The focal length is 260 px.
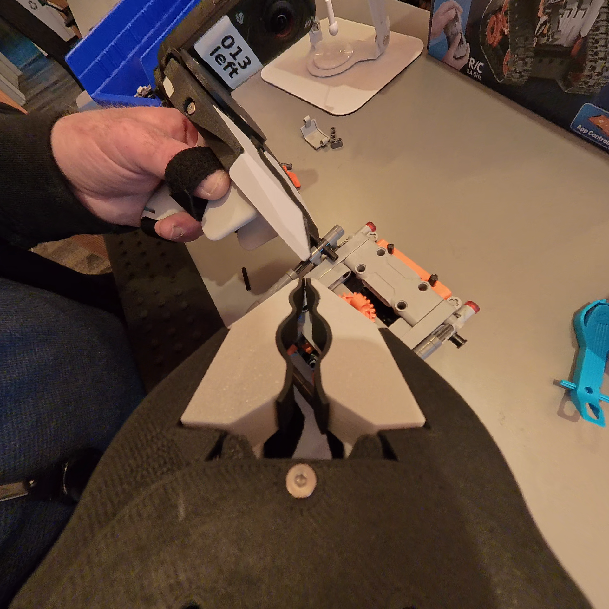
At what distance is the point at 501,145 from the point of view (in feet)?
0.911

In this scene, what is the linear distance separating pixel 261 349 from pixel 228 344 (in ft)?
0.039

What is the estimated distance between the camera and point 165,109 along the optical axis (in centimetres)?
17.6

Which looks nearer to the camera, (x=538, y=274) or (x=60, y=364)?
(x=60, y=364)

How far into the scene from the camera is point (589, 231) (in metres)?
0.225

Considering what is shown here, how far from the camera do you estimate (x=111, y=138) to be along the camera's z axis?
15.9cm

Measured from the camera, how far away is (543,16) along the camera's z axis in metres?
0.228

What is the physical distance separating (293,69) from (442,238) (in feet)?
1.285

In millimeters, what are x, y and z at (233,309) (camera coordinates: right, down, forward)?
(-81, 5, 293)

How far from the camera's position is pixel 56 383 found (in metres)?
0.190

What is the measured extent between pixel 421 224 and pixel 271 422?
0.266 meters

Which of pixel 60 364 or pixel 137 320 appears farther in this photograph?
pixel 137 320

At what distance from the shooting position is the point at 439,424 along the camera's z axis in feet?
0.209

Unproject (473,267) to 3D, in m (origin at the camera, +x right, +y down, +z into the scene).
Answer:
(0.159, -0.035, 0.240)

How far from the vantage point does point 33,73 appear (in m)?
3.599

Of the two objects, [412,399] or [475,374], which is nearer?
[412,399]

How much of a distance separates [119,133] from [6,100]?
2.746 feet

